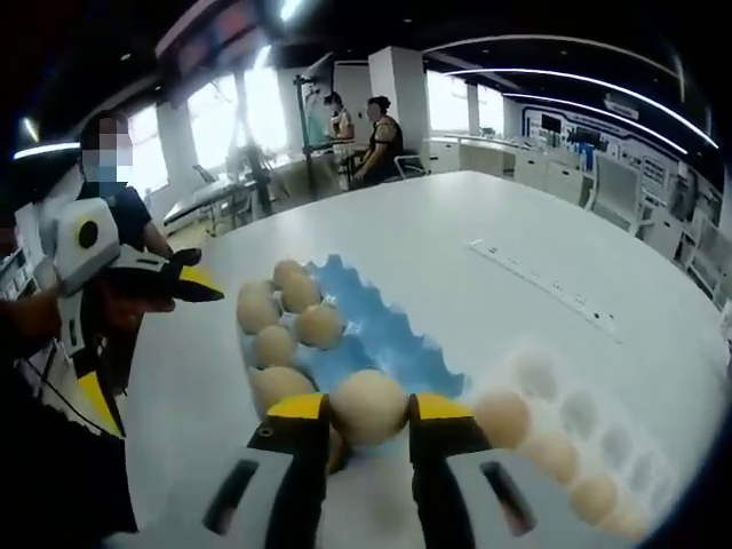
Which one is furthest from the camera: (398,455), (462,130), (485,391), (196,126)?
(462,130)

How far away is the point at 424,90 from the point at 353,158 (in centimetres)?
251.6

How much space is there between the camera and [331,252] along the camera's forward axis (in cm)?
40.0

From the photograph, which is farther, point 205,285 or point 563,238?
point 563,238

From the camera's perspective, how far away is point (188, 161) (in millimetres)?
2771

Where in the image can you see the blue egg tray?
(378,337)

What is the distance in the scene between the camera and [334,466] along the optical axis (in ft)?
0.380

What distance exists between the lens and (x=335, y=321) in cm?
19.6

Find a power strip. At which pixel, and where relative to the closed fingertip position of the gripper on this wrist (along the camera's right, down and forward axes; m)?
[549, 292], offset (0.238, -0.042, 0.138)

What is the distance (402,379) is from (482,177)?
907 mm

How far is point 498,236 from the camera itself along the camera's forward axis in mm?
403

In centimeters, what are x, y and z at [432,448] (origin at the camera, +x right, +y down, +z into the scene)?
(2.0, 5.2, 6.0)

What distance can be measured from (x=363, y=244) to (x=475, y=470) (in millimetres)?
389

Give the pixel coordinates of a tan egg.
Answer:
(368, 400)

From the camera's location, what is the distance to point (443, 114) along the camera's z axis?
4124 millimetres

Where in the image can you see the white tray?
(572, 400)

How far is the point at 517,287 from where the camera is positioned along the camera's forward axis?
283 millimetres

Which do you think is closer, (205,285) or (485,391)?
(485,391)

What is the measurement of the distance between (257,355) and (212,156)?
4.311 m

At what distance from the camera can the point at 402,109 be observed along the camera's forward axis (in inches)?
130.35

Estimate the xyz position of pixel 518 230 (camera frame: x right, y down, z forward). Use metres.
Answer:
(0.308, -0.107, 0.420)
